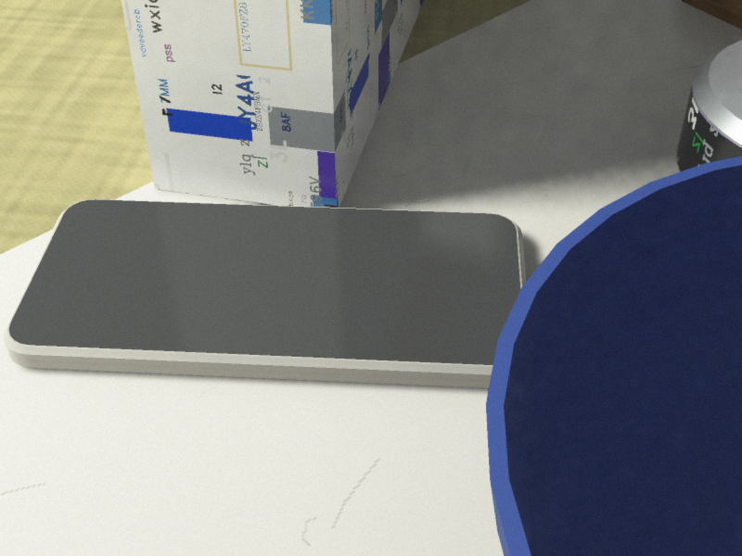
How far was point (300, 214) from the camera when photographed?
1.007 feet

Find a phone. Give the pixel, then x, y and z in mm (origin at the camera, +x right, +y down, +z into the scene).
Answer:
(271, 293), at (-28, 4, 280)

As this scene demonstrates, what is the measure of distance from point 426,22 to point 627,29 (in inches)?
3.26

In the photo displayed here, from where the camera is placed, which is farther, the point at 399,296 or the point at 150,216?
the point at 150,216

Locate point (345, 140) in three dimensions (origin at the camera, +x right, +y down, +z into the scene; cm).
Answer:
(-0.8, -4.3, 31.7)

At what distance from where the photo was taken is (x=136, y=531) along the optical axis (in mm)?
230

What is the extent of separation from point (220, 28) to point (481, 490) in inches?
5.80

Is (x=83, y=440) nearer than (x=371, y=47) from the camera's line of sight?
Yes

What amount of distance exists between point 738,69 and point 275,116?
147mm

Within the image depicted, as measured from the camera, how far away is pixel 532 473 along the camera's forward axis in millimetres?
191

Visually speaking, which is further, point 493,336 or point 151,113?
point 151,113

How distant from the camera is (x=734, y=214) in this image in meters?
0.230

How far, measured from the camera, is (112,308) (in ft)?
0.903

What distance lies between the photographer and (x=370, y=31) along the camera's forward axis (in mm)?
332

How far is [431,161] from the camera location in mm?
343

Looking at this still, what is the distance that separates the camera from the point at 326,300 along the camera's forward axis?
277 mm

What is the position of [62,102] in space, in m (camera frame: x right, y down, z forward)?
(-0.114, -0.065, 0.374)

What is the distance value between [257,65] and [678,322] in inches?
5.47
